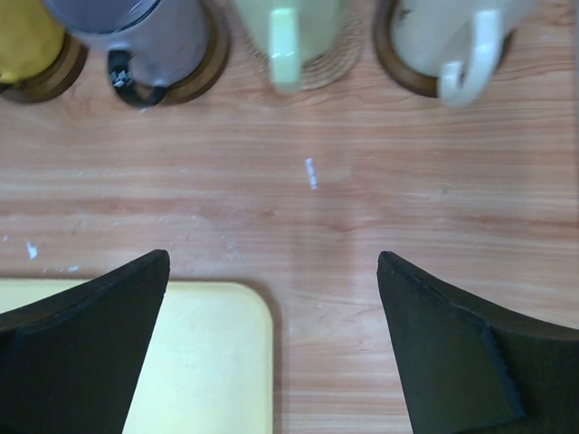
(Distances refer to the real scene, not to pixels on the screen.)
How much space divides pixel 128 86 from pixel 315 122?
0.143 m

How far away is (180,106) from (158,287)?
0.211 meters

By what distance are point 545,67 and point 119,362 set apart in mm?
353

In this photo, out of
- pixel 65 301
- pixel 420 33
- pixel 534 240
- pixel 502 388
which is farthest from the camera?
pixel 534 240

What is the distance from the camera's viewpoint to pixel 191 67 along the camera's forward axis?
0.285 m

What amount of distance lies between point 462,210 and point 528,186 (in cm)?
5.5

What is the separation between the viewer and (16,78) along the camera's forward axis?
0.294 metres

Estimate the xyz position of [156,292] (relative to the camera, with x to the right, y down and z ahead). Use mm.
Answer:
(-51, 30, 137)

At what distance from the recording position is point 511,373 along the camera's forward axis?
6.2cm

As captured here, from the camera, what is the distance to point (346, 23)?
292mm

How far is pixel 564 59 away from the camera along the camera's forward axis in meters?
0.280

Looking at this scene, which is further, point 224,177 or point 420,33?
point 224,177

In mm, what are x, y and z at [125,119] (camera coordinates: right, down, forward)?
(-142, -83, 308)

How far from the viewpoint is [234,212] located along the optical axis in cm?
29.3

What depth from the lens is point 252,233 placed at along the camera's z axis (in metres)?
0.290

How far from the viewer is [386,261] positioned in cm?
13.8

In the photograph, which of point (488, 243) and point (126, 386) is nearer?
point (126, 386)
